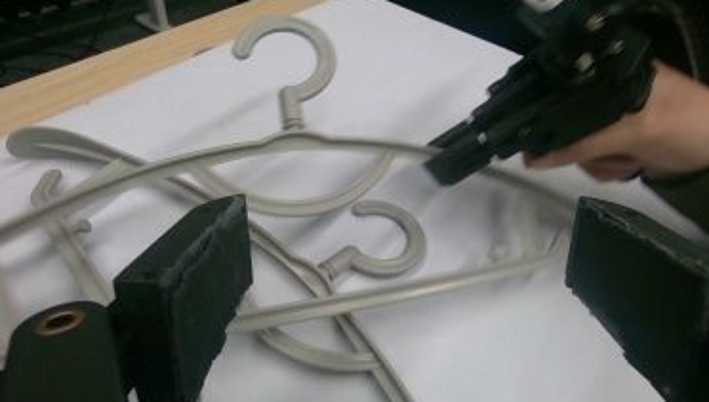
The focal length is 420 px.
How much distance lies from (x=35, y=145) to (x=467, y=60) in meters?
0.42

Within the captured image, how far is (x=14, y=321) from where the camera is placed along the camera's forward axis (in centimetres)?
22.8

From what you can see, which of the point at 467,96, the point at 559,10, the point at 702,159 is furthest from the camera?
the point at 467,96

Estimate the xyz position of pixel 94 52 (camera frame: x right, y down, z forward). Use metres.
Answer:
(-1.010, -0.579, 1.635)

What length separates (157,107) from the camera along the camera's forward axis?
0.36 meters

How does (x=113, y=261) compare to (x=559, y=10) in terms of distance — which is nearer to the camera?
(x=559, y=10)

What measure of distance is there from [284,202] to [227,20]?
347 mm

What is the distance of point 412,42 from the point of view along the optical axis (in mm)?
493

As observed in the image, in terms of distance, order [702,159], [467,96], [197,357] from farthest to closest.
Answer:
[467,96]
[702,159]
[197,357]

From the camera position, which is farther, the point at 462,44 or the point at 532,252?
the point at 462,44

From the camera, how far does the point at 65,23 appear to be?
5.714ft

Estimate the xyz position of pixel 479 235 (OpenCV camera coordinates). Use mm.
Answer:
(93, 26, 305)

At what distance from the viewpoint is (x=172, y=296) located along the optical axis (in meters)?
0.07

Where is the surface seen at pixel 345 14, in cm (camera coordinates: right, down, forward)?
(-1.1, -23.8, 52.3)

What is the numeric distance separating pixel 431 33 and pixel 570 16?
331mm

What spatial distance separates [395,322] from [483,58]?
0.37 meters

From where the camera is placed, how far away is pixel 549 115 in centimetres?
21.8

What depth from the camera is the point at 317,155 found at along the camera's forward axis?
344 mm

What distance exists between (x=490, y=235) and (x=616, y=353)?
0.11 m

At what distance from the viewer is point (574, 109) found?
0.22 meters

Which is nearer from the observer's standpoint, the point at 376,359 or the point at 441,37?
the point at 376,359

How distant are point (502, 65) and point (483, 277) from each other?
1.029 ft

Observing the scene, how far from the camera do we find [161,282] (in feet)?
0.21
